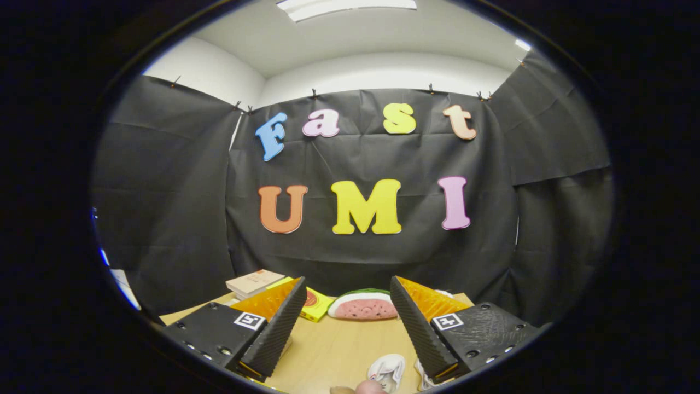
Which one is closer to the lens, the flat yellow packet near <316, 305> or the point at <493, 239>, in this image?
The nearer one is the flat yellow packet near <316, 305>.
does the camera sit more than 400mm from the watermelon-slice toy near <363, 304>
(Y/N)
Y
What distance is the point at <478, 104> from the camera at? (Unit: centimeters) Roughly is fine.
Estimated at 80cm.
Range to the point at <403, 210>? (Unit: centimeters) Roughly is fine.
Its depth is about 86cm.
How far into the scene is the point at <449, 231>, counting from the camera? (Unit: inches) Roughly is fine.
Its depth is about 32in.
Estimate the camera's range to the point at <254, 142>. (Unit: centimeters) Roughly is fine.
Its depth is about 107cm.
